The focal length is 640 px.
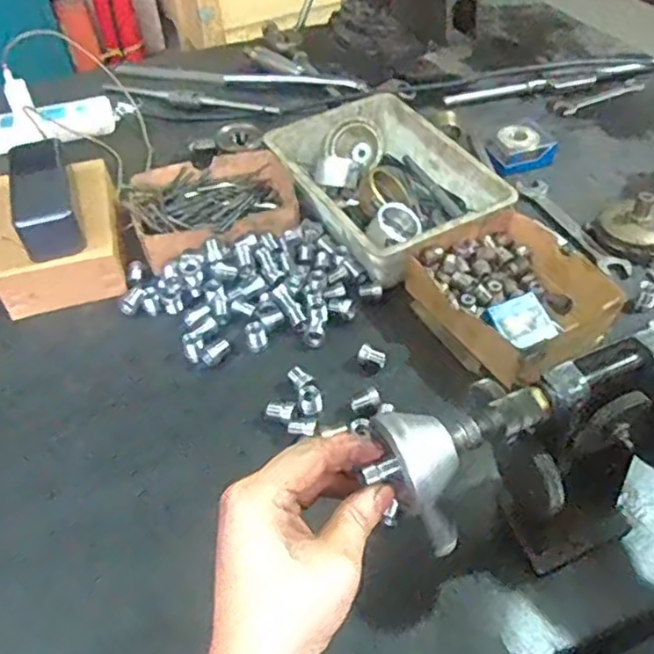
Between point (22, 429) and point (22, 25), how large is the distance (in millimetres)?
1962

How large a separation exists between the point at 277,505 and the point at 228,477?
242 mm

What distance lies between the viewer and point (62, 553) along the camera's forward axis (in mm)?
468

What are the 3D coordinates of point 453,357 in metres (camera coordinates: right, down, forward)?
(0.117, 0.028, 0.592)

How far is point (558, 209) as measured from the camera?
28.27 inches

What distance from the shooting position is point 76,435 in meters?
0.548

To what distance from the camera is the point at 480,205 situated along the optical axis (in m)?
0.677

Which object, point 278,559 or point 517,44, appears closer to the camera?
point 278,559

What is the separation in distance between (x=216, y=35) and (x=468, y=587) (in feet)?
6.752

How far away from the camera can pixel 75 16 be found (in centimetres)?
212.7

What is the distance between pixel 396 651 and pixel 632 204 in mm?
510

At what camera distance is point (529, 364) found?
1.731 ft

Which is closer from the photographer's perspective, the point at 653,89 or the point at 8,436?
the point at 8,436

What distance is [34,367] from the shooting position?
0.606m

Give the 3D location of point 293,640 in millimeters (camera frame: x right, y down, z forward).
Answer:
(-14, 132, 269)

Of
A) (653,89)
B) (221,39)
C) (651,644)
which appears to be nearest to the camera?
(651,644)

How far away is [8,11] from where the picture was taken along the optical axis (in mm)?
2017

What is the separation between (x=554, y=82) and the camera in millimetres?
912

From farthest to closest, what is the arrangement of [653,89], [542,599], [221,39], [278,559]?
[221,39] → [653,89] → [542,599] → [278,559]

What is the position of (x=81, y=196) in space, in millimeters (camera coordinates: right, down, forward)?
(-264, -140, 687)

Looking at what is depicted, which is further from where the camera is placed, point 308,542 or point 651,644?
point 651,644

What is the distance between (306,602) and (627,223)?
1.837 ft

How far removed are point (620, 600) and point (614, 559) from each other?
0.028 metres
